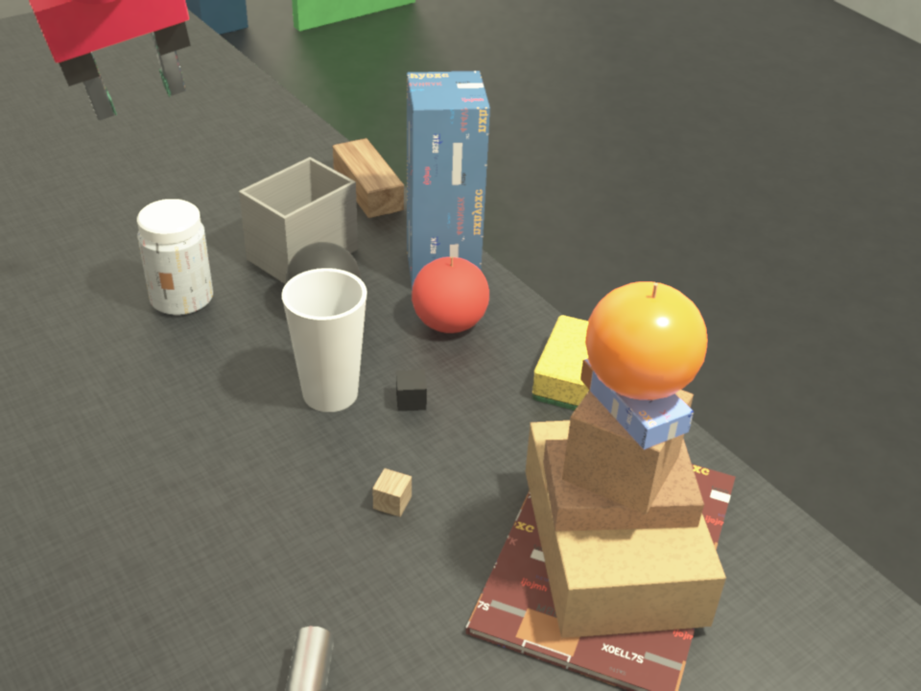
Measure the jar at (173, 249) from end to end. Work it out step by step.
True size ≈ 10.9 cm
Endpoints: (166, 199), (182, 314)
Size in pixels = √((182 − 166)² + (314 − 199)²) = 116 px
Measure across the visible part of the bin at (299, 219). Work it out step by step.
True size ≈ 12.4 cm
Endpoints: (244, 245), (355, 193)
Size in pixels = √((355 − 244)² + (245 − 193)²) = 123 px
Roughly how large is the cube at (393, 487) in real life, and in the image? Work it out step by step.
True size ≈ 3.1 cm
Endpoints: (386, 511), (397, 474)
Size in pixels = √((397 − 386)² + (511 − 474)²) = 39 px
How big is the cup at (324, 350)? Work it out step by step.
True size ≈ 12.4 cm
Endpoints: (324, 269), (324, 411)
Size in pixels = 411 − 269 = 142 px
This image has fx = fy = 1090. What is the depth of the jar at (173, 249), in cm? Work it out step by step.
Distance from the camera = focal length × true size / size in pixels = 1090 × 10.9 / 116 = 102.4 cm
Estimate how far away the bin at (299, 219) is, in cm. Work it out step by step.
Distance from the camera = focal length × true size / size in pixels = 1090 × 12.4 / 123 = 109.9 cm
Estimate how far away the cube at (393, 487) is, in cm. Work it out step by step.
Distance from the camera = focal length × true size / size in pixels = 1090 × 3.1 / 39 = 86.6 cm
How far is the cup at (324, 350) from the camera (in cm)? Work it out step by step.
Distance from the camera = focal length × true size / size in pixels = 1090 × 12.4 / 142 = 95.2 cm
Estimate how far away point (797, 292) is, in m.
2.649
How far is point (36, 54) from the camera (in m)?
1.464
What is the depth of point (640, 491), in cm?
74.4
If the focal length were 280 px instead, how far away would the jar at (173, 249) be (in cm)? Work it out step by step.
Distance from the camera = focal length × true size / size in pixels = 280 × 10.9 / 116 = 26.3 cm
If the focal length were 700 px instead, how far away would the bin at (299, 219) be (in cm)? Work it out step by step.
Distance from the camera = focal length × true size / size in pixels = 700 × 12.4 / 123 = 70.6 cm
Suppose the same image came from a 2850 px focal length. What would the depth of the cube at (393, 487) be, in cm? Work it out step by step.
Distance from the camera = focal length × true size / size in pixels = 2850 × 3.1 / 39 = 226.5 cm
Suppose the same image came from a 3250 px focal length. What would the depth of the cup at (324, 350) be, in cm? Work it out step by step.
Distance from the camera = focal length × true size / size in pixels = 3250 × 12.4 / 142 = 283.8 cm
